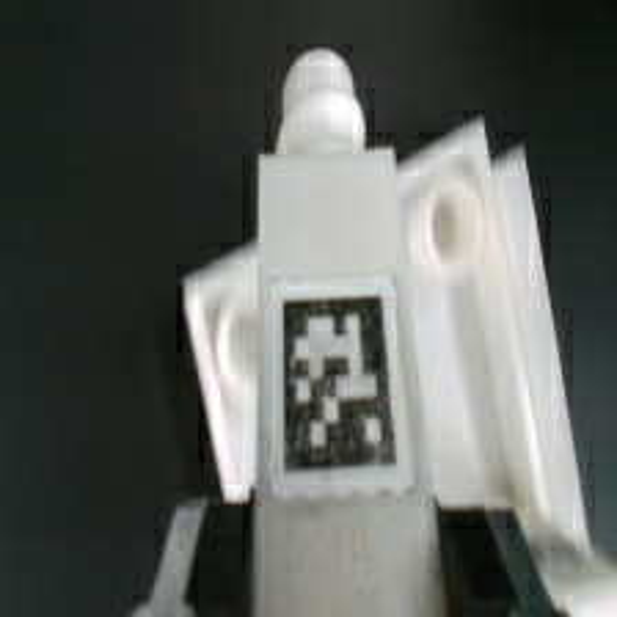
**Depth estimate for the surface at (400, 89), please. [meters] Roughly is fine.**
The z-distance from the camera to the surface at (400, 89) is 0.24 m.

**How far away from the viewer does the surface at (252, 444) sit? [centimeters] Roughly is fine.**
The surface at (252, 444) lies at roughly 22 cm from the camera.

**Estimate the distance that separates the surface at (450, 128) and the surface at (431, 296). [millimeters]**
The distance of the surface at (450, 128) from the surface at (431, 296) is about 55 mm.

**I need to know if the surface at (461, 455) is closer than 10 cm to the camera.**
no

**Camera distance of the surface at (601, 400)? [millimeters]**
The surface at (601, 400) is at a depth of 259 mm.

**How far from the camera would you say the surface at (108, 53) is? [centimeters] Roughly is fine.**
Relative to the camera, the surface at (108, 53) sits at a depth of 22 cm.

